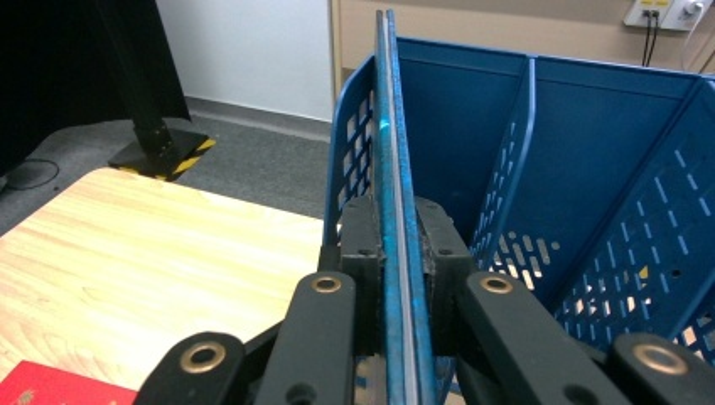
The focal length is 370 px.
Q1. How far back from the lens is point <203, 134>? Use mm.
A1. Point <203, 134> sits about 1690 mm away.

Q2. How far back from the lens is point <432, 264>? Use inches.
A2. 3 in or so.

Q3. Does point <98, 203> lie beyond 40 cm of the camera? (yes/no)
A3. yes

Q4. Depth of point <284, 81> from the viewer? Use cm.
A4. Roughly 155 cm.

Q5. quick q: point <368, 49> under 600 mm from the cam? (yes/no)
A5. no

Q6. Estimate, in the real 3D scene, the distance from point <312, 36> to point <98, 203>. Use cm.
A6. Roughly 109 cm in a straight line.

